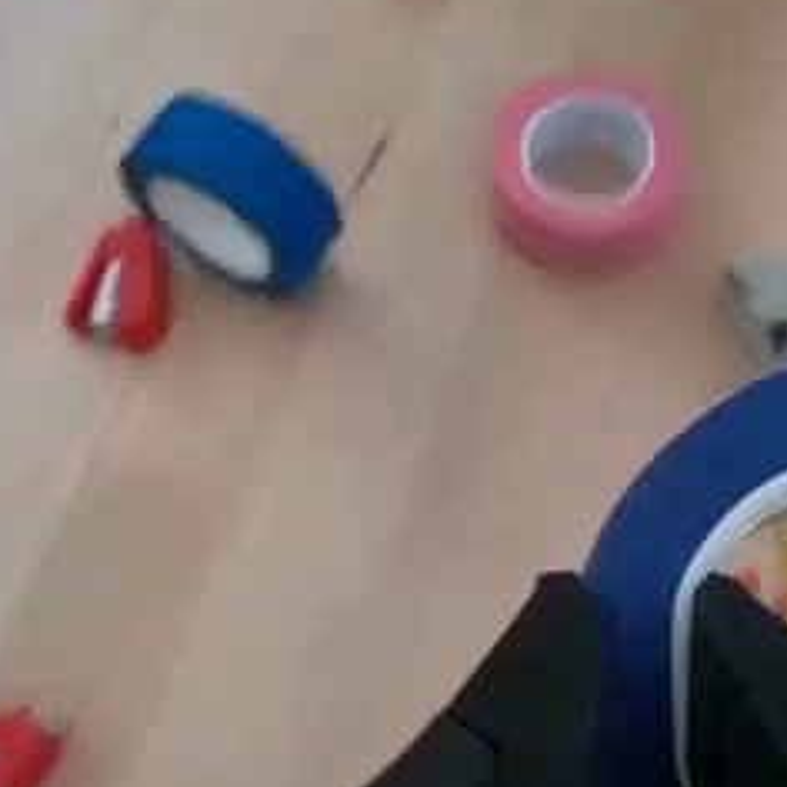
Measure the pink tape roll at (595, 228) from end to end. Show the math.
Real size ≈ 6.2 cm
Endpoints: (588, 78), (588, 268)
Apparent size = 268 - 78 = 190 px
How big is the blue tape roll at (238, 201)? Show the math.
Real size ≈ 5.8 cm
Endpoints: (141, 137), (322, 257)
Apparent size = √((322 - 141)² + (257 - 137)²) = 217 px
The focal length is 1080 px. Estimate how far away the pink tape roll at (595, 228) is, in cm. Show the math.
Distance from the camera = focal length × real size / apparent size = 1080 × 6.2 / 190 = 35.2 cm
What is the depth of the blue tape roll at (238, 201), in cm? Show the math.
Distance from the camera = focal length × real size / apparent size = 1080 × 5.8 / 217 = 28.9 cm
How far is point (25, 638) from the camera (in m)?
0.299
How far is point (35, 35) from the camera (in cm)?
37.5
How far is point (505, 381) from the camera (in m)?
0.334
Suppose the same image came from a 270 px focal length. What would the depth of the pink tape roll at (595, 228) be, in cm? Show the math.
Distance from the camera = focal length × real size / apparent size = 270 × 6.2 / 190 = 8.8 cm
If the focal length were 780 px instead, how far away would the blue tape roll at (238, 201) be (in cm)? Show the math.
Distance from the camera = focal length × real size / apparent size = 780 × 5.8 / 217 = 20.8 cm
